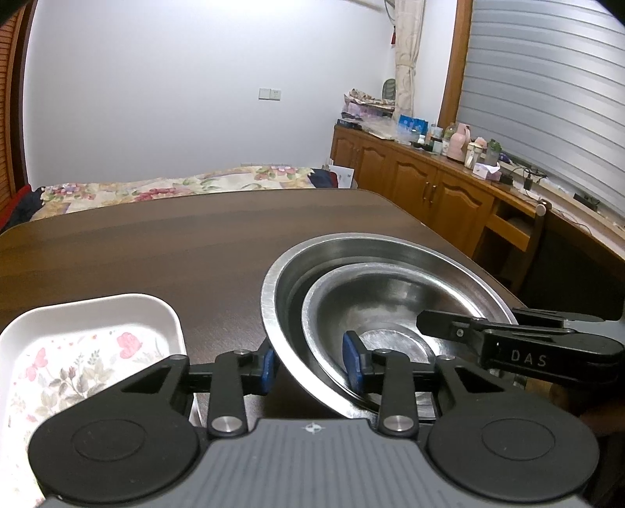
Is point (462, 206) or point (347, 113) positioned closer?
point (462, 206)

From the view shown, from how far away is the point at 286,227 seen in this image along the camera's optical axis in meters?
0.357

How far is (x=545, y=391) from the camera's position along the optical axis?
0.180 m

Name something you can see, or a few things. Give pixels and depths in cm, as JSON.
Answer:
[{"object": "dark wooden table", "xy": [156, 250], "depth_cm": 27.4}, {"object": "small steel bowl", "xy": [395, 313], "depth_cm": 21.4}, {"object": "large steel bowl", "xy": [297, 270], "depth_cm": 18.6}]

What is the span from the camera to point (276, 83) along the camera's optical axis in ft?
6.006

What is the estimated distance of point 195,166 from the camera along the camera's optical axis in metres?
1.946

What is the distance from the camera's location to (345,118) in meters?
2.122

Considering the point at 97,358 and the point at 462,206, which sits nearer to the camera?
the point at 97,358

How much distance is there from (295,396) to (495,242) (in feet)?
4.724

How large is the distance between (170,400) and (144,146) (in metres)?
2.212

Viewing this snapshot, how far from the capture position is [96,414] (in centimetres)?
5.1

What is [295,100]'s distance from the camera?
1965 millimetres

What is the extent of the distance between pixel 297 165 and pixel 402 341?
2.299 metres

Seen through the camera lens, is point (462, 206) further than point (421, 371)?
Yes

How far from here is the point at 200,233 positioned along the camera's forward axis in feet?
1.040

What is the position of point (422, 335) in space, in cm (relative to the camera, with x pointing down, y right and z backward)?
(4.8, 8.0, -20.5)

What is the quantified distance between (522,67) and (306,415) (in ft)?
6.680

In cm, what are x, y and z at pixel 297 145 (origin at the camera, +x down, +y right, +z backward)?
(-102.3, -15.4, -219.4)
